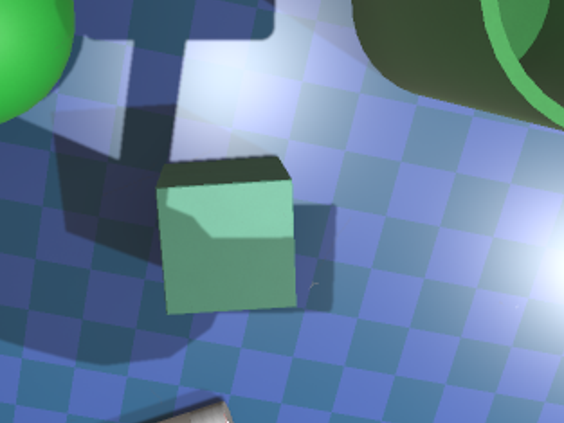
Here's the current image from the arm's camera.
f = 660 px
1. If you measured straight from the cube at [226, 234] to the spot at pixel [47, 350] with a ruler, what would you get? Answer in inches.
Somewhere around 3.9 in.
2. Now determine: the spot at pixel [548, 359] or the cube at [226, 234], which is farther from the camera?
Farther: the spot at pixel [548, 359]
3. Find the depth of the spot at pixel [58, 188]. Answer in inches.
9.2 in from the camera.
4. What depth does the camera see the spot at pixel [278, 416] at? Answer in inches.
10.4 in.
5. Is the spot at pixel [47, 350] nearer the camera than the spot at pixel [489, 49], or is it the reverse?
The spot at pixel [489, 49] sits closer.
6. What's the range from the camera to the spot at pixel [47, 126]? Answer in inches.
Somewhere near 8.9 in.
